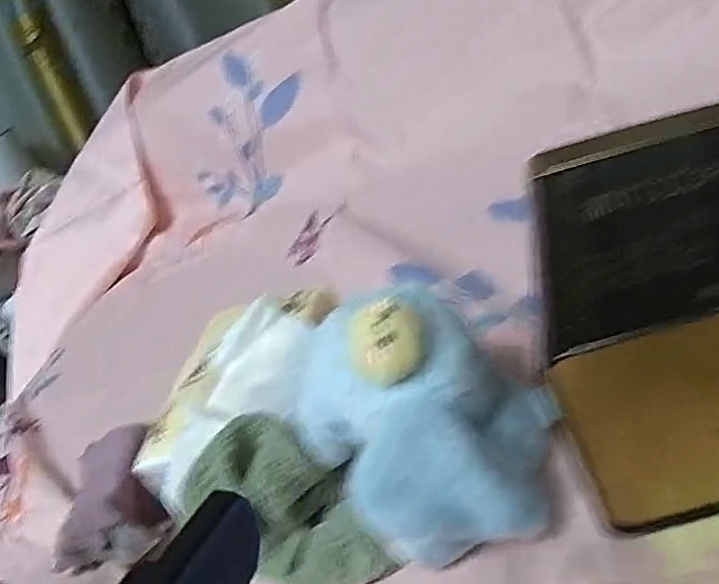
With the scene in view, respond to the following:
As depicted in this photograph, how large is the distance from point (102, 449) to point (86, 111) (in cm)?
99.7

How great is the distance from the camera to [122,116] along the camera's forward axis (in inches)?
29.52

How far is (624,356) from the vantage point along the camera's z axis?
0.493 feet

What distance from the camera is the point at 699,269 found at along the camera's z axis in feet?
0.50

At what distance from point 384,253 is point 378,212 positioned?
10.2cm

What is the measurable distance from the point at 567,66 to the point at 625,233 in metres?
0.41

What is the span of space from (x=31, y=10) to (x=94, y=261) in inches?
28.79

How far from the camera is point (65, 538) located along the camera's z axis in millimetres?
317

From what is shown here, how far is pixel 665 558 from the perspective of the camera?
17.8 centimetres

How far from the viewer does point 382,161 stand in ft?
1.97

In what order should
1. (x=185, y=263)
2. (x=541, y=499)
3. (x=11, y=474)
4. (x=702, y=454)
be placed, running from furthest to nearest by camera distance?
1. (x=185, y=263)
2. (x=11, y=474)
3. (x=541, y=499)
4. (x=702, y=454)

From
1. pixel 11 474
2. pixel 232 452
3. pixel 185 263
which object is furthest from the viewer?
pixel 185 263

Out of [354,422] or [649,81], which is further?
[649,81]

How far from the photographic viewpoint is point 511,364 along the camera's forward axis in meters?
0.29

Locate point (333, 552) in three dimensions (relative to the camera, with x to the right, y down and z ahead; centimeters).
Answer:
(-1.4, 10.3, 23.6)

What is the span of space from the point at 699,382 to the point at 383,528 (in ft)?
0.35

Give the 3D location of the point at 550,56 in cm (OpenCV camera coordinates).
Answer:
(16.8, -22.3, 53.3)

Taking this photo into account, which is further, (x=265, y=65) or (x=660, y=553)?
(x=265, y=65)

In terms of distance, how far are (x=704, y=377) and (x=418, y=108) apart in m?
0.48

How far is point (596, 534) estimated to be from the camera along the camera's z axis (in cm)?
20.0

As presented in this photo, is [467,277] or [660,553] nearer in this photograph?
[660,553]

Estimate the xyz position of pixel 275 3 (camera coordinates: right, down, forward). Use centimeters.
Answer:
(-18.1, -53.0, 107.1)

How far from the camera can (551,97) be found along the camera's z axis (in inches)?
20.78
